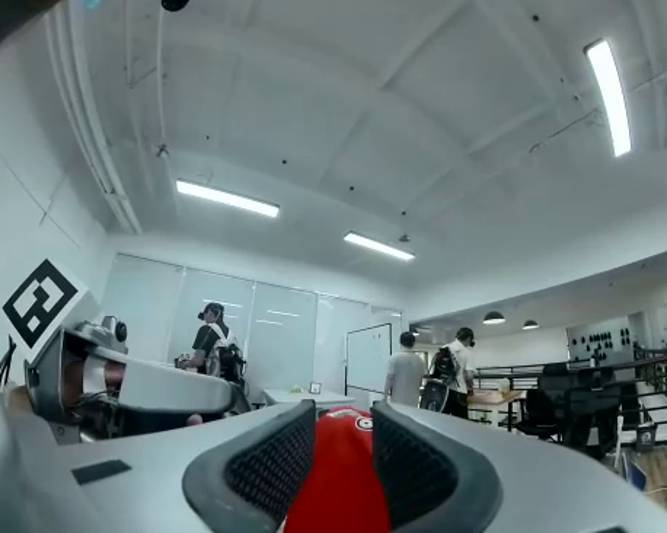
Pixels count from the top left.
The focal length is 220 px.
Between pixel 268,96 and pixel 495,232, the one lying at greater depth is pixel 495,232.
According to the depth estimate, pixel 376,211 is 3.77 m from the camera.
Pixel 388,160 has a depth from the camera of 2.98 m.
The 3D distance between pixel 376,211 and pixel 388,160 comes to 0.97 m.
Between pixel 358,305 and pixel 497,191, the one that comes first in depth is pixel 497,191.
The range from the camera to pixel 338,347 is 3.88 m.
